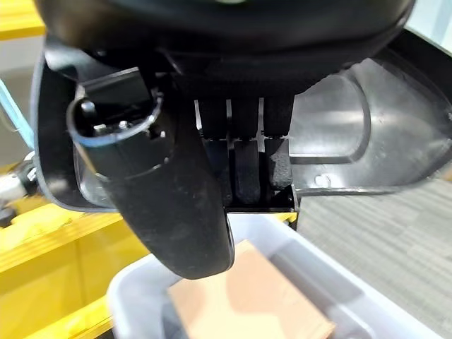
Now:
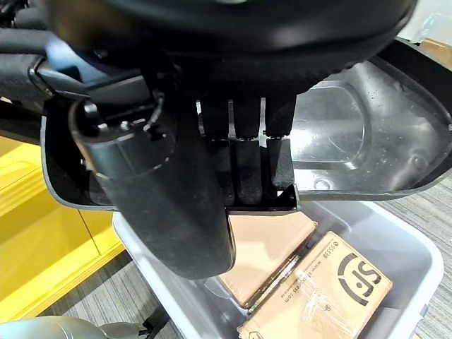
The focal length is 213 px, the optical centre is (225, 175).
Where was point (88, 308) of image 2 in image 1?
out of view
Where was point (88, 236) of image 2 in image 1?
[79, 305]
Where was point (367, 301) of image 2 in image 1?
out of view
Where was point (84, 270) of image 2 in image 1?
out of view
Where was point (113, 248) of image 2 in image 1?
[99, 324]
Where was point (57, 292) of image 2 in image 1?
out of view
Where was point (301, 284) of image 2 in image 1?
out of view
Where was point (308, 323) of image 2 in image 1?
out of view
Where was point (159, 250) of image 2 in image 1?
on the gripper
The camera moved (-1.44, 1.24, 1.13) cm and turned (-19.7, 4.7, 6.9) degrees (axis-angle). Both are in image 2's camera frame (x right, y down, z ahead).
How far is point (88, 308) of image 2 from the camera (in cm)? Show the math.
Same point in image 1: out of view, so can't triangulate
Estimated depth ≈ 75.6 cm
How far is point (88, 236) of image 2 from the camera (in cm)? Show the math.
Same point in image 1: (79, 305)
Lens distortion: small
Without the rotation = (79, 305) rotated by (19.7, -4.7, -6.9) degrees = (87, 238)
Shift in y = 238 − 236 = 2 px, too small to triangulate
Estimated depth ≈ 70.0 cm
